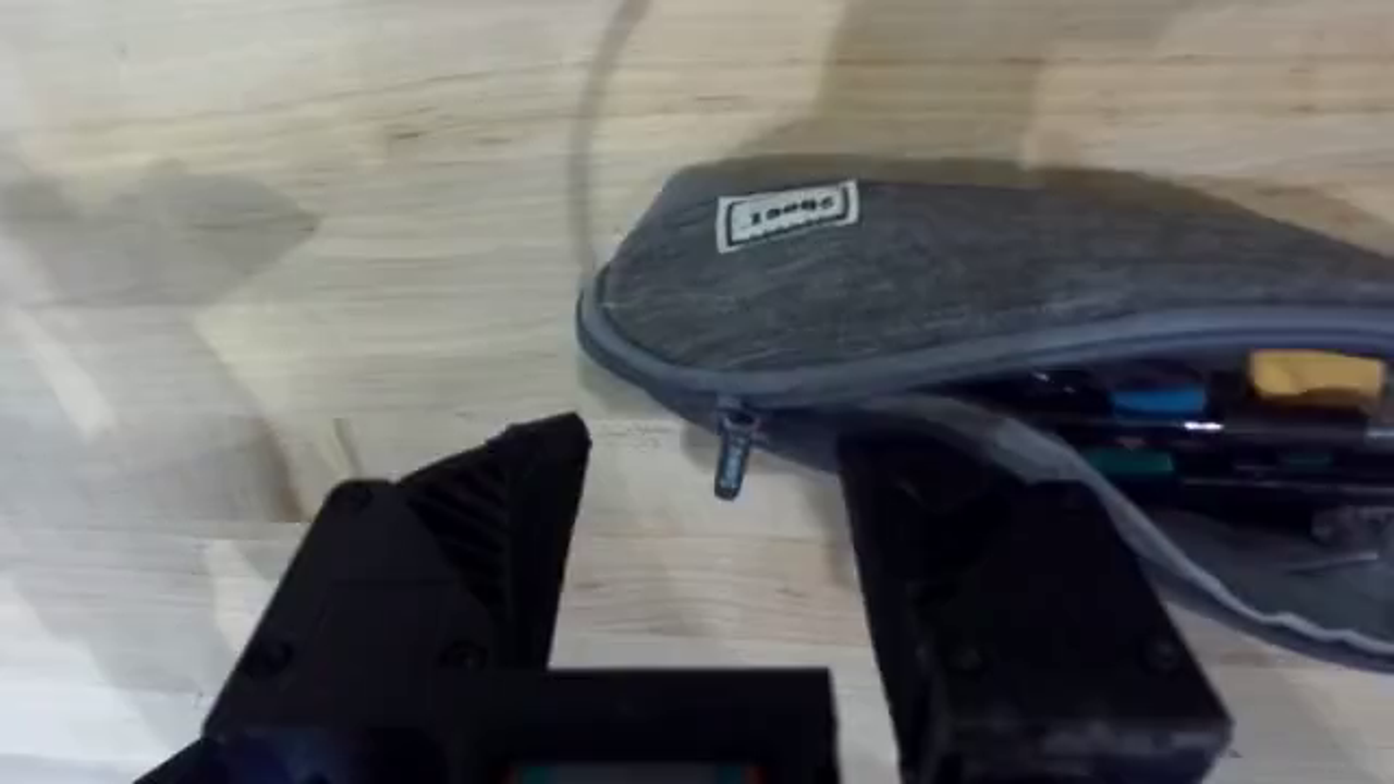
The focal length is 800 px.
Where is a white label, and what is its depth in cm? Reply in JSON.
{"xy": [763, 216], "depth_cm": 20.8}
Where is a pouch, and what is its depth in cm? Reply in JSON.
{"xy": [815, 290], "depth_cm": 18.7}
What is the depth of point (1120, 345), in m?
0.161
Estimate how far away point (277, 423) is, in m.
0.308
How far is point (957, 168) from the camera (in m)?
0.237
